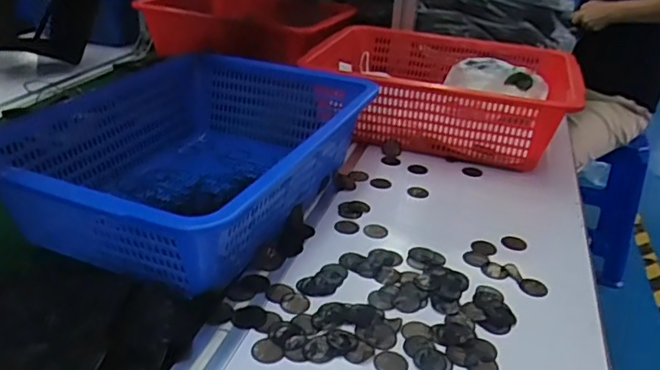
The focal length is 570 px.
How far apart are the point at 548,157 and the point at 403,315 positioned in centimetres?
38.0

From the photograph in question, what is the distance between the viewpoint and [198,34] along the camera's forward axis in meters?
1.031

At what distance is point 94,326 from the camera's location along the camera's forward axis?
0.452 metres

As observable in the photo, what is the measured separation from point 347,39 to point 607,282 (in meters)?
1.301

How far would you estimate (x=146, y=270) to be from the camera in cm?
50.4

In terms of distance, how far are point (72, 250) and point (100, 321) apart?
11.9cm

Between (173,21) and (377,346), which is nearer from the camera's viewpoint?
(377,346)

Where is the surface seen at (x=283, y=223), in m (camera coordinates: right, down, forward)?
(-0.051, 0.042, 0.621)

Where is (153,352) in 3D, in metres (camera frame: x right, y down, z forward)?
(-0.136, 0.129, 0.435)

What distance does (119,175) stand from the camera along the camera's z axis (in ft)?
2.242

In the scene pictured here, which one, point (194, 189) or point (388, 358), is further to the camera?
point (194, 189)

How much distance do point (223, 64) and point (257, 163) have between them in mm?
151

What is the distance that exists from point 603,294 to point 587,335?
4.406 ft

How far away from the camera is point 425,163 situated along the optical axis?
0.784 m

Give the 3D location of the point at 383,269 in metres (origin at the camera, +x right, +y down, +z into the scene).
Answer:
(0.054, 0.085, 0.572)

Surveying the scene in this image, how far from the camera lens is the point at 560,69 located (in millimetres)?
877

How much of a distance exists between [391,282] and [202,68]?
418 mm

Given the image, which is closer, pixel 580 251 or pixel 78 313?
pixel 78 313

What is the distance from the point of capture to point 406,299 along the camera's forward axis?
1.754 feet

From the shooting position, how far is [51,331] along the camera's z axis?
45.2 centimetres

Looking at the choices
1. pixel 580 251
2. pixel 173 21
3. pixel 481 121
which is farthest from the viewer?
pixel 173 21

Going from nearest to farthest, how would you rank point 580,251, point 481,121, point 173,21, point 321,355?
point 321,355 → point 580,251 → point 481,121 → point 173,21

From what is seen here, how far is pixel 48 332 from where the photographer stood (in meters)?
0.452
